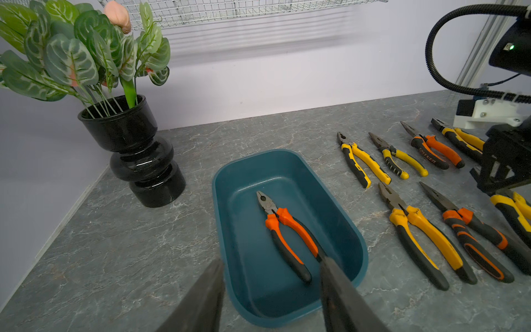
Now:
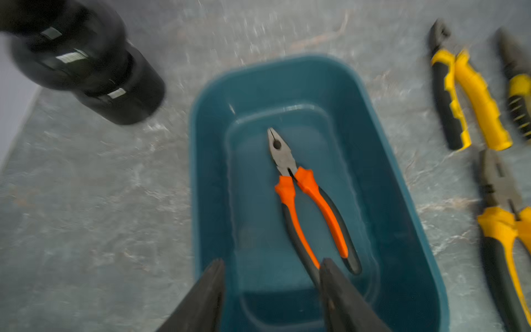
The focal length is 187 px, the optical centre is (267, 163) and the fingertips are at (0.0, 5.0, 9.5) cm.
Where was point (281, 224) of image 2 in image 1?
[271, 244]
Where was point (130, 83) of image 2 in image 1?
[167, 178]
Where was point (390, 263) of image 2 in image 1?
[346, 255]
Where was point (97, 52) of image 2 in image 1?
[159, 159]
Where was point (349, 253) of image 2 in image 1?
[319, 252]
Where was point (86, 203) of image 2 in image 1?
[119, 265]
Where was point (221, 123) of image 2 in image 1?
[226, 194]
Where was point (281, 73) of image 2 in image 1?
[260, 160]
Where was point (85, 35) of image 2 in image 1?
[154, 153]
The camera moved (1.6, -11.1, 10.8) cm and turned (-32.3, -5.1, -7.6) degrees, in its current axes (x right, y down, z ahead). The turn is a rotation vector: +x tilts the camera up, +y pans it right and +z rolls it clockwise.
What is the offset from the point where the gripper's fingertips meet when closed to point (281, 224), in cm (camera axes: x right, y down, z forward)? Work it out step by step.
Match in image 1: (271, 244)
Lens distortion: small
Without the rotation = (271, 244) rotated by (32.3, 5.1, 7.6) degrees = (284, 135)
Disparity in y = 135 - 224 = -89 px
Pixels from centre = 135 - 163 = -28 px
Depth = (focal length * move down - pixels from centre * move ahead) / disparity = (187 * (-11.1) - (-28) * 10.8) / (-89) = (-2075.7 - (-302.4)) / (-89) = -1773.3 / (-89) = 19.9 cm
Right of the camera ~ 1.5 cm
Down from the camera ~ 6.1 cm
Offset = (right, down, depth) - fingertips = (1.5, 6.1, 19.9) - (0.0, 5.0, 9.5) = (1.5, 1.1, 10.4) cm
Is that point where the fingertips would close? no
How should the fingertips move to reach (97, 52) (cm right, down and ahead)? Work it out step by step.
Match in image 1: (159, 159)
Lens distortion: small
Without the rotation = (159, 159) rotated by (32.3, 5.1, 7.6) degrees = (169, 26)
Disparity in x = 169 - 97 = 72 px
Pixels from centre = 169 - 267 = -98 px
Depth = (focal length * move right - pixels from centre * move ahead) / disparity = (187 * 1.6 - (-98) * 10.8) / 72 = (299.2 - (-1058.4)) / 72 = 1357.6 / 72 = 18.9 cm
Right of the camera ~ -17.3 cm
Down from the camera ~ -10.5 cm
Offset = (right, down, depth) - fingertips = (-17.3, -10.5, 18.9) - (0.0, 5.0, 9.5) = (-17.3, -15.5, 9.4) cm
Is that point where the fingertips would close? no
